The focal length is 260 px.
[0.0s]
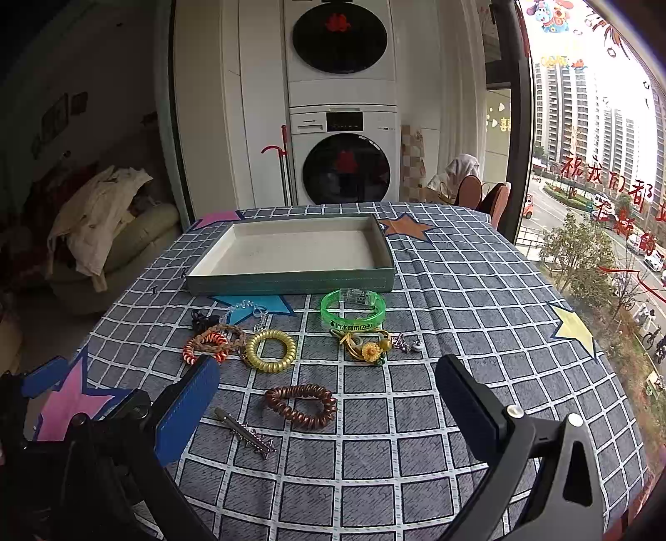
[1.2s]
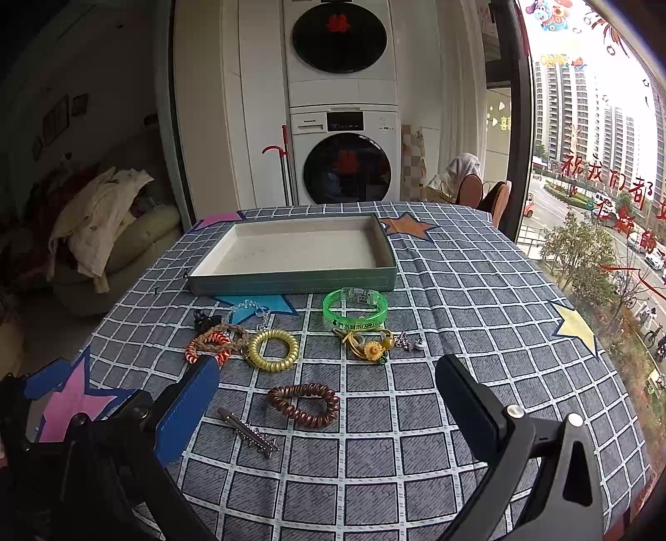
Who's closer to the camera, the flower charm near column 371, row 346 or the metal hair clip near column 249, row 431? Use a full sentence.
In the depth comparison of the flower charm near column 371, row 346 and the metal hair clip near column 249, row 431, the closer one is the metal hair clip.
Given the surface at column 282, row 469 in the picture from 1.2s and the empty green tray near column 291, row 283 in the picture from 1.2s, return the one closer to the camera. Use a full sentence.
Of the surface at column 282, row 469 in the picture from 1.2s and the empty green tray near column 291, row 283 in the picture from 1.2s, the one in front from the camera's view is the surface at column 282, row 469 in the picture from 1.2s.
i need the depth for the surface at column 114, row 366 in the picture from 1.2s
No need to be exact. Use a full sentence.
From where the picture was taken, the surface at column 114, row 366 in the picture from 1.2s is about 24 cm away.
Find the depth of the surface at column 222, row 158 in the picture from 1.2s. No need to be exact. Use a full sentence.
The picture puts the surface at column 222, row 158 in the picture from 1.2s at a depth of 103 cm.
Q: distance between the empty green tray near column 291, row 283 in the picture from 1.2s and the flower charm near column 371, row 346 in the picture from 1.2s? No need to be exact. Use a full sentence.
The actual distance between the empty green tray near column 291, row 283 in the picture from 1.2s and the flower charm near column 371, row 346 in the picture from 1.2s is close to 14 cm.
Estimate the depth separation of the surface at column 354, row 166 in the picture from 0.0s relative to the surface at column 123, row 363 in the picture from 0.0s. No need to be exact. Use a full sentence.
The front-to-back separation from the surface at column 123, row 363 in the picture from 0.0s back to the surface at column 354, row 166 in the picture from 0.0s is 108 cm.
